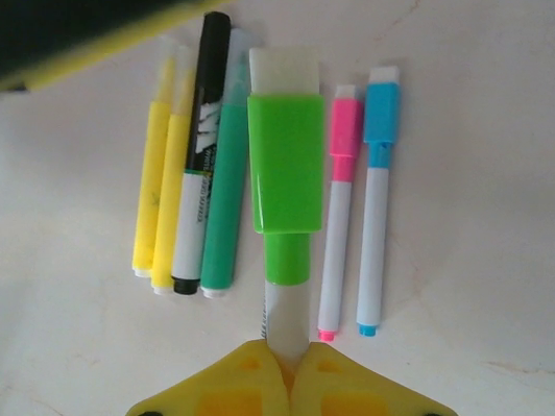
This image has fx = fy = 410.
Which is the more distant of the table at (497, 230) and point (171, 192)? point (171, 192)
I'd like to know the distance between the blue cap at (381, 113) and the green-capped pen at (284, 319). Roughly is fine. 11 centimeters
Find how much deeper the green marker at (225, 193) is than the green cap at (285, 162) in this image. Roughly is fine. 14 centimeters
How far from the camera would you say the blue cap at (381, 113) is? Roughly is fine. 17 centimeters
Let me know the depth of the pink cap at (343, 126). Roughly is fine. 17 centimeters
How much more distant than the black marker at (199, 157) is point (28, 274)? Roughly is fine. 10 centimeters
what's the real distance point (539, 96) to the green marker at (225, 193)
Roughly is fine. 14 centimeters
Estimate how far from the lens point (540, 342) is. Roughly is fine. 15 centimeters
